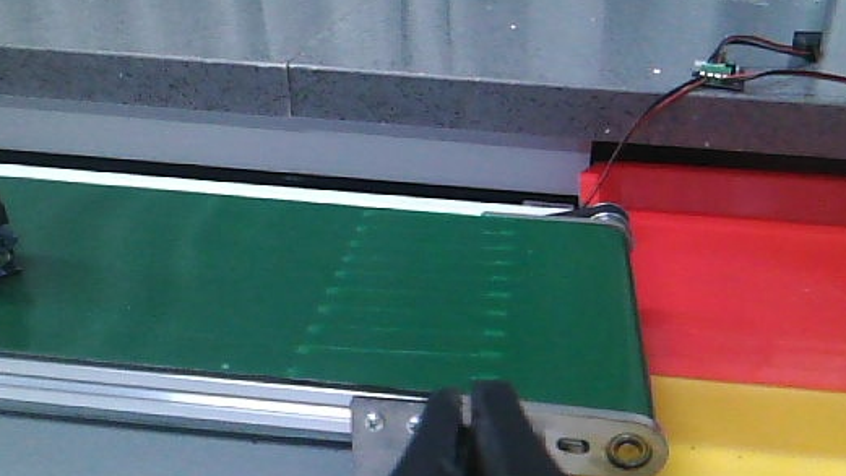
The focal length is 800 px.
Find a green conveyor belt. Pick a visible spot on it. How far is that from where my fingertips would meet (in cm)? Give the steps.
Where the fingertips would meet: at (482, 451), depth ≈ 11.7 cm
Green conveyor belt: at (361, 298), depth ≈ 34.9 cm
Forward = object depth - fingertip depth = 34.9 - 11.7 = 23.2 cm
Right of the fingertips ≈ -4.7 cm
Down from the fingertips ≈ -0.3 cm
Total distance = √(forward² + right² + down²) = √(23.2² + (-4.7)² + (-0.3)²) = 23.7 cm
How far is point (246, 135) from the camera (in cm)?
60.4
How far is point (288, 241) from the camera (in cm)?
39.1
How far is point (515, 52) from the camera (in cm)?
61.8
